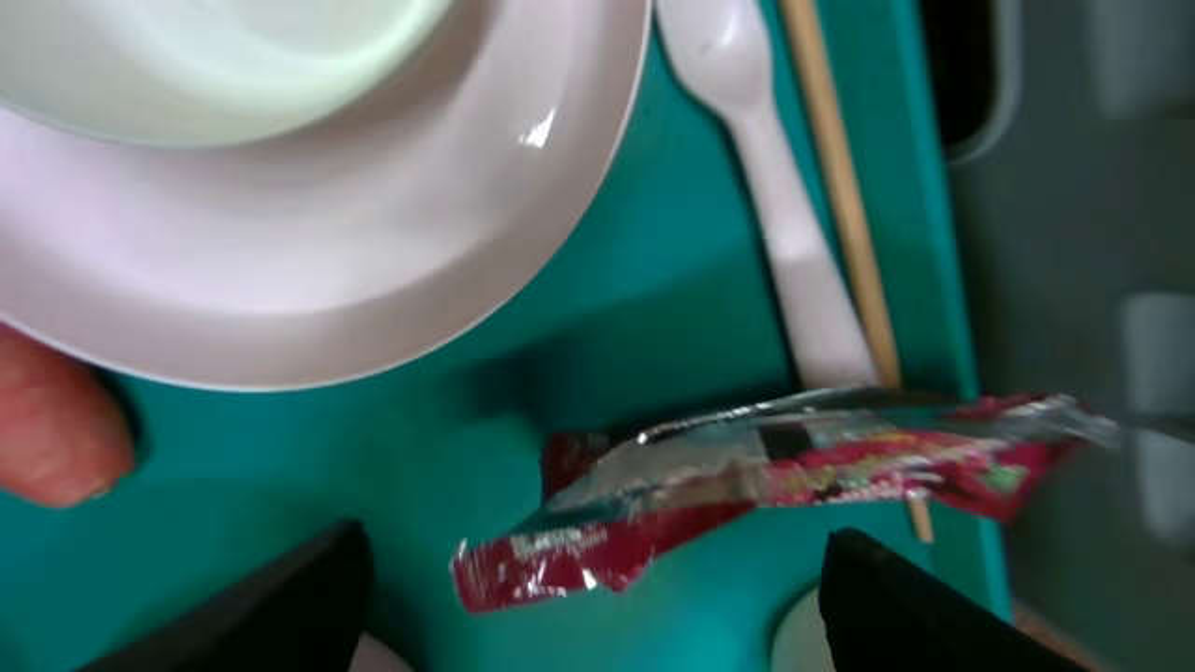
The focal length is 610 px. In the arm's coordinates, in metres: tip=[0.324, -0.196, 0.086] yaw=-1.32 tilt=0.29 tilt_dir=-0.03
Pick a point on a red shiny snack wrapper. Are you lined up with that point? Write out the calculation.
Red shiny snack wrapper: pixel (645, 488)
Going straight down, the gripper lands at: (572, 406)
Error right in the picture: about 0.014 m
Error up in the picture: about -0.005 m
Picture right, in the arm's axes = (cos(yaw), sin(yaw)) = (cos(-1.32), sin(-1.32)) = (0.248, -0.969)
Picture up, in the arm's axes = (-sin(yaw), cos(yaw)) = (0.969, 0.248)
Move = error right * picture right + error up * picture up = 0.014 * (0.248, -0.969) + (-0.005) * (0.969, 0.248) = (-0.001, -0.015) m
New position = tip + move = (0.324, -0.196) + (-0.001, -0.015) = (0.323, -0.211) m
Distance to move = sqrt((-0.001)^2 + (-0.015)^2) = 0.015 m
Lined up (within 0.02 m)? 0.015 < 0.02, so yes
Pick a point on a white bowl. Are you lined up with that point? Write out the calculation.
White bowl: pixel (159, 73)
Going straight down, the gripper lands at: (572, 406)
Error right in the picture: about -0.099 m
Error up in the picture: about 0.086 m
Picture right, in the arm's axes = (cos(yaw), sin(yaw)) = (cos(-1.32), sin(-1.32)) = (0.248, -0.969)
Picture up, in the arm's axes = (-sin(yaw), cos(yaw)) = (0.969, 0.248)
Move = error right * picture right + error up * picture up = -0.099 * (0.248, -0.969) + 0.086 * (0.969, 0.248) = (0.059, 0.117) m
New position = tip + move = (0.324, -0.196) + (0.059, 0.117) = (0.383, -0.079) m
Distance to move = sqrt(0.059^2 + 0.117^2) = 0.131 m
Lined up (within 0.02 m)? 0.131 >= 0.02, so no
